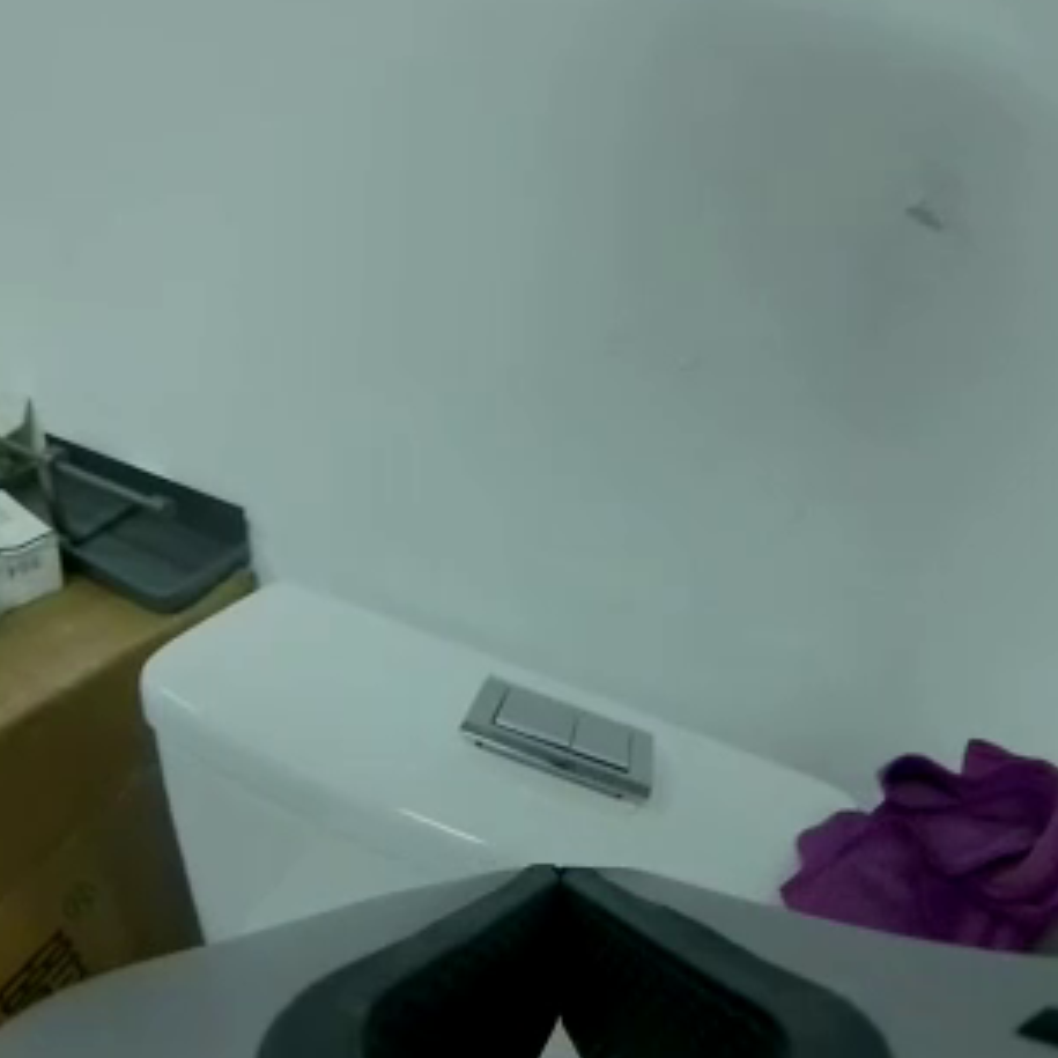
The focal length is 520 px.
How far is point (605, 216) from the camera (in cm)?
27.5
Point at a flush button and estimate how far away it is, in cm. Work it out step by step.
Position in the image: (563, 737)
Edges: (470, 706), (653, 772)
Span in the image = sqrt((653 - 470)^2 + (772 - 706)^2) = 195 px
Real span: about 8.8 cm
Depth = focal length * real span / span in the image = 520 * 8.8 / 195 = 23.5 cm
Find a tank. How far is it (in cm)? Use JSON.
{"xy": [310, 737], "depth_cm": 20.1}
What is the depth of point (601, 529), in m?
0.353
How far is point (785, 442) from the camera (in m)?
0.308
